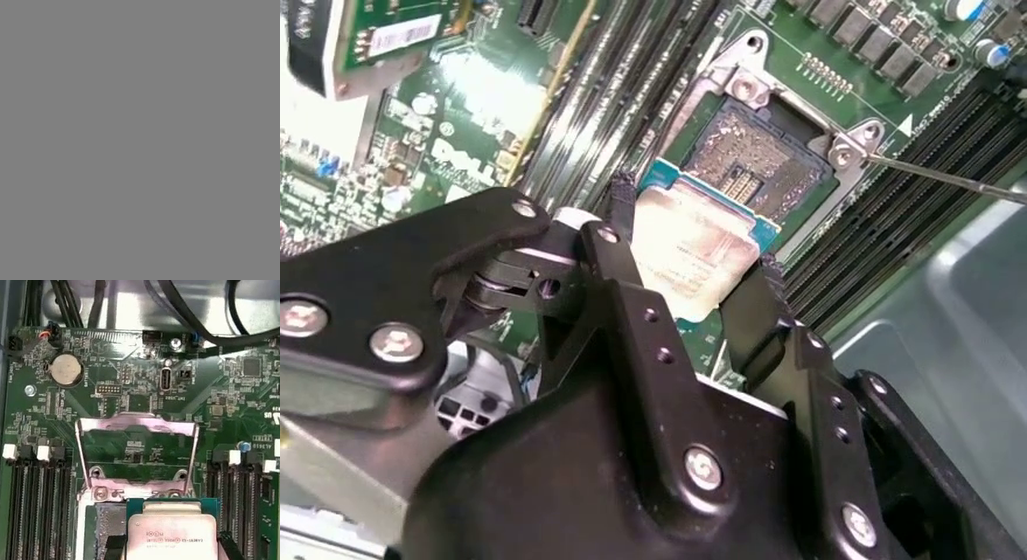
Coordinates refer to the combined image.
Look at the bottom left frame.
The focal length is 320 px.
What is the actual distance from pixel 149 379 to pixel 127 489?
0.237ft

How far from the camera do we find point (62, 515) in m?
0.202

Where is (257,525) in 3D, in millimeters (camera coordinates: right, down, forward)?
(73, 65, 193)

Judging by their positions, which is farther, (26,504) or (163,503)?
(26,504)

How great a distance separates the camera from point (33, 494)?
20.2 cm

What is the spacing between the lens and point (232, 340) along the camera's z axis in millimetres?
200

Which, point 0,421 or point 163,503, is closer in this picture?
point 163,503

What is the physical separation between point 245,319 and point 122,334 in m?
0.089

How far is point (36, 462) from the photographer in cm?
20.3

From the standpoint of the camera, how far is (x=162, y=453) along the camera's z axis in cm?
20.5

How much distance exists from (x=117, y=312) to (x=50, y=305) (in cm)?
4.9

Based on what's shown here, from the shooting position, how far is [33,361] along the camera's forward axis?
21.4 centimetres

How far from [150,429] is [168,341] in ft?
0.199

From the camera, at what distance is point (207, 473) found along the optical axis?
20.2 centimetres

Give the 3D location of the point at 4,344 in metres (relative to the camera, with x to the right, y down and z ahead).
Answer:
(-0.088, -0.049, 0.208)

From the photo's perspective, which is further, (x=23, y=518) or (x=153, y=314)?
(x=153, y=314)

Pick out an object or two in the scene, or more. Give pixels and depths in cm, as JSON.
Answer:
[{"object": "cpu cover", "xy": [137, 420], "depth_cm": 20.7}]

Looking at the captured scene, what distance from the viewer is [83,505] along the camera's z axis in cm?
20.2
